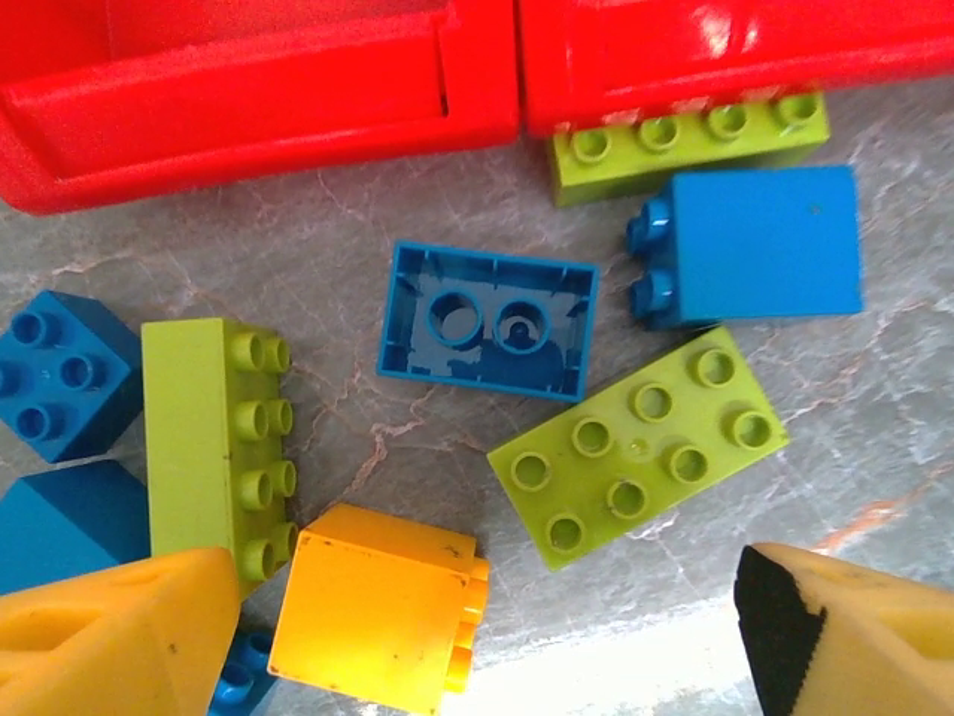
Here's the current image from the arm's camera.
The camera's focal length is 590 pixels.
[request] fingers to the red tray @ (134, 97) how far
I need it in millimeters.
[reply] The red tray @ (134, 97) is 116 millimetres away.
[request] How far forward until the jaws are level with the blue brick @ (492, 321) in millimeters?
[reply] Around 58 millimetres to go.
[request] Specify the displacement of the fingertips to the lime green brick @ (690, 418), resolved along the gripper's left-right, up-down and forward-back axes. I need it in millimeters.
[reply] Head 49 millimetres right, 1 millimetre up and 47 millimetres forward.
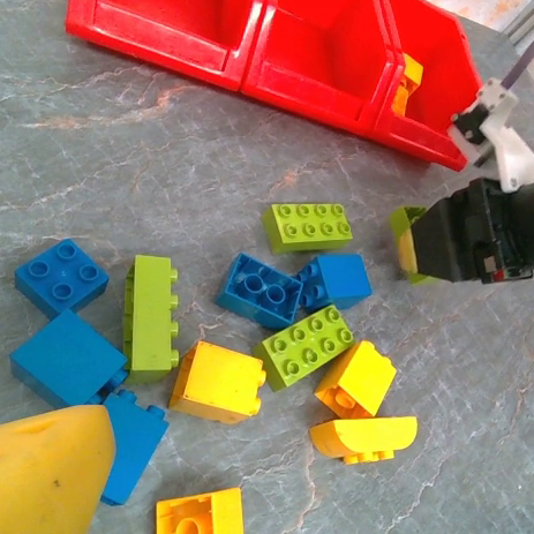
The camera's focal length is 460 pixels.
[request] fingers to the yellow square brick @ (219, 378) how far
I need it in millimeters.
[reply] The yellow square brick @ (219, 378) is 161 millimetres away.
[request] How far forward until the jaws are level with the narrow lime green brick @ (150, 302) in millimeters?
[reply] Around 135 millimetres to go.
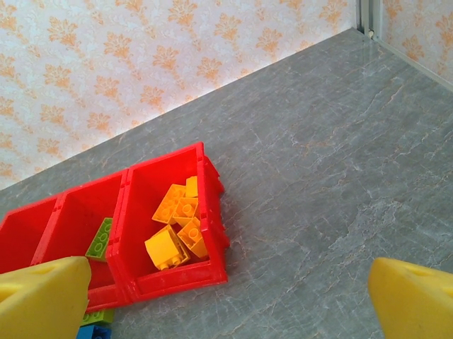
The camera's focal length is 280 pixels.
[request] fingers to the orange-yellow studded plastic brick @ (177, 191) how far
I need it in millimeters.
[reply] The orange-yellow studded plastic brick @ (177, 191) is 333 millimetres away.
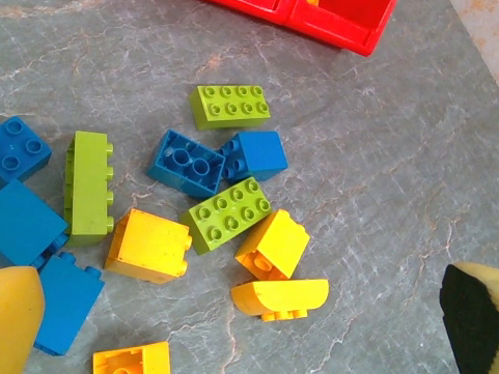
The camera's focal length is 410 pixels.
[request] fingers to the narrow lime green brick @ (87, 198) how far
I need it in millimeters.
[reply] The narrow lime green brick @ (87, 198) is 163 millimetres away.
